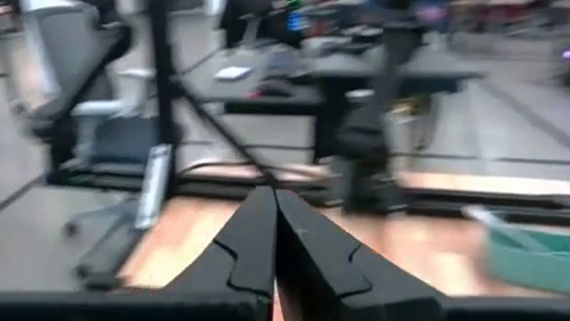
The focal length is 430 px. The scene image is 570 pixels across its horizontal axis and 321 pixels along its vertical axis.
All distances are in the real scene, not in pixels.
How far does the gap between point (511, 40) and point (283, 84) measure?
18.690ft

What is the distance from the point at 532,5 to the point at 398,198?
19.756 feet

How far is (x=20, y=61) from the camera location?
13.388ft

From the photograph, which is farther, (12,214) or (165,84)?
(12,214)

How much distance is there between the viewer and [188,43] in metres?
4.489

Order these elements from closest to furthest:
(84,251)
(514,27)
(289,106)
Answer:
1. (289,106)
2. (84,251)
3. (514,27)

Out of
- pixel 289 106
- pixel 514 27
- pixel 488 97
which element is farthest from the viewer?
pixel 514 27

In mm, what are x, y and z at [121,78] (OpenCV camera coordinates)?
(-783, -389, 1964)

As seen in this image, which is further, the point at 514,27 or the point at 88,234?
the point at 514,27

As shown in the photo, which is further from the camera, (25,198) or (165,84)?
(25,198)

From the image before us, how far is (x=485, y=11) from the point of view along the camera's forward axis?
229.15 inches

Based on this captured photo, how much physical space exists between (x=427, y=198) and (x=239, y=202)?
1.146 ft

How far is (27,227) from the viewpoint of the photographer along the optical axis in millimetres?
2145

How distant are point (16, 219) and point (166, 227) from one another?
1944mm

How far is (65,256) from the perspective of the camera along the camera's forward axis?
6.404 feet

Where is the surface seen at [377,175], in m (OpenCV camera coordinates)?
(0.160, 0.025, 0.786)

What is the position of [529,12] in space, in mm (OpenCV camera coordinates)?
(3094, -1893, 5719)

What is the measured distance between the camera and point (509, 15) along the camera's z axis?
5.787 m

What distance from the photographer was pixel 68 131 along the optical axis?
31.63 inches

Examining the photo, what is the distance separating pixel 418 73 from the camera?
1.231 metres

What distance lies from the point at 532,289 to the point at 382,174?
0.270 meters

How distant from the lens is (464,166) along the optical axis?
120.02 inches

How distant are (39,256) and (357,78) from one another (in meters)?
1.672
